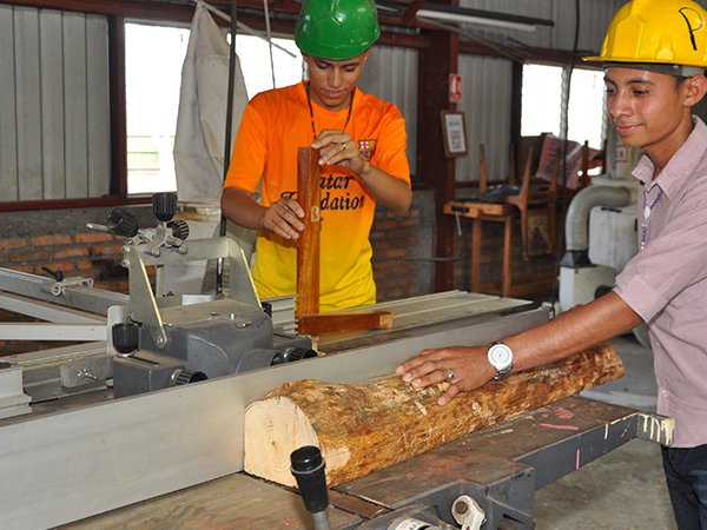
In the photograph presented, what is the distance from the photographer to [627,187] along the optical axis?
5.13 metres

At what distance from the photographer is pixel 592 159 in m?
7.60

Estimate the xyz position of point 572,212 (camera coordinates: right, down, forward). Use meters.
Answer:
(1.19, -0.29, 5.14)

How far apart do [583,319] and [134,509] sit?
2.78 ft

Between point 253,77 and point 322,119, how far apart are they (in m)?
3.64

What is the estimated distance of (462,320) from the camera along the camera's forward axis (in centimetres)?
223

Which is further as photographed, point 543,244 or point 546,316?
point 543,244

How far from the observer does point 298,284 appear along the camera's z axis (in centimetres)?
217

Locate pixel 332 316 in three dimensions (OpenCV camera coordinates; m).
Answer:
(-0.04, 0.11, 2.08)

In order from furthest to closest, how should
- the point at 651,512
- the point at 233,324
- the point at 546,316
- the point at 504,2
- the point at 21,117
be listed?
the point at 504,2, the point at 21,117, the point at 651,512, the point at 546,316, the point at 233,324

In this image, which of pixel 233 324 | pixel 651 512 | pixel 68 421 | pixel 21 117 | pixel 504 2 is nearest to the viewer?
pixel 68 421

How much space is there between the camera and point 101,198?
5.25m

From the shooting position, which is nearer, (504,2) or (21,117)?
(21,117)

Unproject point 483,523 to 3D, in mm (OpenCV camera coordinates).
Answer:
(196, 389, 1422)

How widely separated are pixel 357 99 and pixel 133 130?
10.6ft

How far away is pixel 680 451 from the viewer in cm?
188

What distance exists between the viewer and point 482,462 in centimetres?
158

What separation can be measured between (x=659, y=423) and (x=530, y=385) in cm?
26

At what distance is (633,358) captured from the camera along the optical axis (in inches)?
228

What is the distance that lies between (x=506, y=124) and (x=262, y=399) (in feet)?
21.0

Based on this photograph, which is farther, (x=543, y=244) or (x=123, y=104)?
(x=543, y=244)

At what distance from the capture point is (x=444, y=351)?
1.77 meters

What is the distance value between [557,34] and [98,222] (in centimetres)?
442
